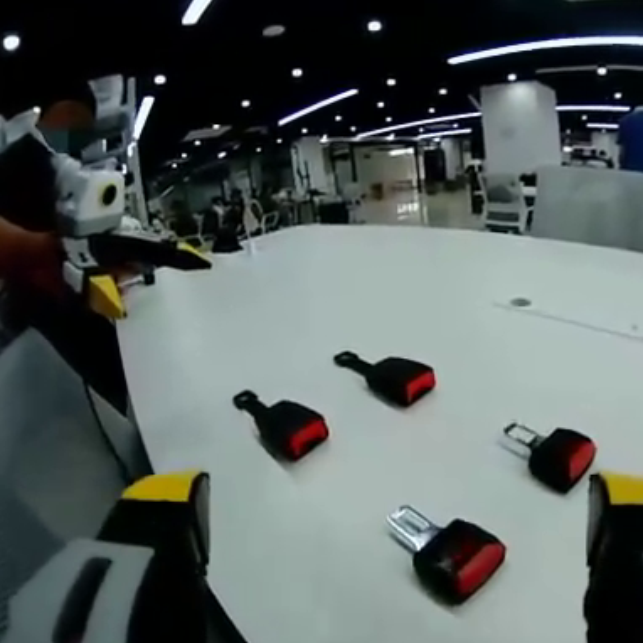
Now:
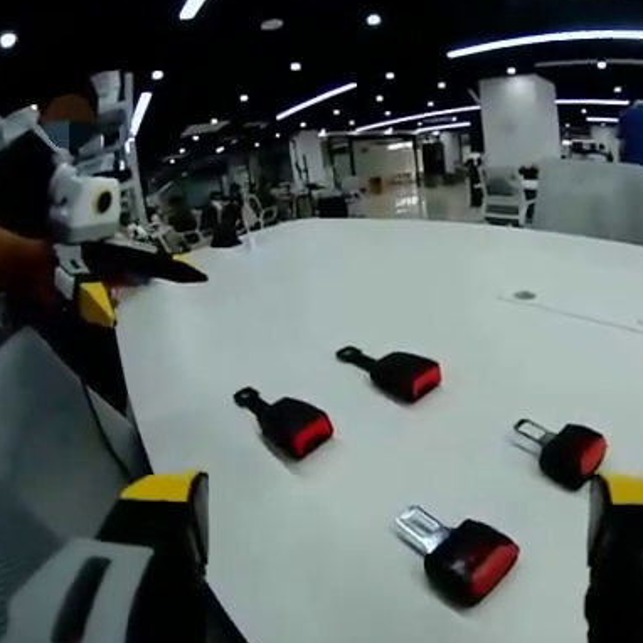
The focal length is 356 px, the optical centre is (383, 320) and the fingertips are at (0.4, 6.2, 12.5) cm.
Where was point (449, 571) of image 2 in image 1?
[436, 569]
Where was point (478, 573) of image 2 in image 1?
[465, 571]
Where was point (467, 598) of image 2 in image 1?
[454, 596]
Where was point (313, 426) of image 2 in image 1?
[310, 428]
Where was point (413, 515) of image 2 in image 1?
[404, 515]
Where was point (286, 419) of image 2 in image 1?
[284, 422]
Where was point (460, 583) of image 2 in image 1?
[447, 580]
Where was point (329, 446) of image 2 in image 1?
[324, 448]
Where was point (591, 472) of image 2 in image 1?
[581, 474]
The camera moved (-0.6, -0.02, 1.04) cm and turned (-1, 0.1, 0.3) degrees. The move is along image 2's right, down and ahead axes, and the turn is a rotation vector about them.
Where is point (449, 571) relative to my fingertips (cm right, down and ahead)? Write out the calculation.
Match in image 1: (436, 569)
Lens distortion: too large to triangulate
Depth by eye ≈ 17.3 cm
Right of the camera ≈ 4.0 cm
Down from the camera ≈ 15.1 cm
From the fingertips = (right, down, depth) - fingertips = (4.0, 15.1, 17.3) - (0.4, 6.2, 12.5) = (3.6, 8.9, 4.8) cm
If I closed now, would that point be between the fingertips? no
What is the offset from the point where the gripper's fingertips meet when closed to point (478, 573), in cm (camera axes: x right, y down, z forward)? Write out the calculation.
Match in image 1: (465, 571)
Lens distortion: too large to triangulate
Depth by eye ≈ 16.6 cm
Right of the camera ≈ 5.6 cm
Down from the camera ≈ 14.9 cm
From the fingertips = (right, down, depth) - fingertips = (5.6, 14.9, 16.6) - (0.4, 6.2, 12.5) = (5.2, 8.7, 4.1) cm
If I closed now, would that point be between the fingertips? no
